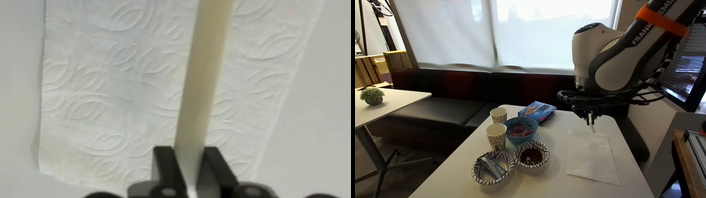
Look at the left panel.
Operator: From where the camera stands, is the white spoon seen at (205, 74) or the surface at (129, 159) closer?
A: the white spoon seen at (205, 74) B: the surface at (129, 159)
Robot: A
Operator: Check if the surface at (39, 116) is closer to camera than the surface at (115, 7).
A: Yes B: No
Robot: B
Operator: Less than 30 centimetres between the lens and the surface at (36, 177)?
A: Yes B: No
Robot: B
